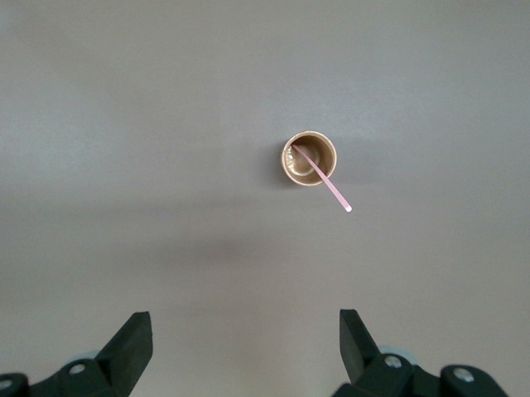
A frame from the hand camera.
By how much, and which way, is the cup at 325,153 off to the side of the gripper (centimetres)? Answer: Right 11.0cm.
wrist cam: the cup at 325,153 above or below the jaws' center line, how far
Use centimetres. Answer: Up 9.3cm.
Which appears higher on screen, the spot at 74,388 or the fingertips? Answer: The fingertips.
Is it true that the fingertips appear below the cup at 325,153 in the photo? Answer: Yes.
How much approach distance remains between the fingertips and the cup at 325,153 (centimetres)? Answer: 37.9cm.
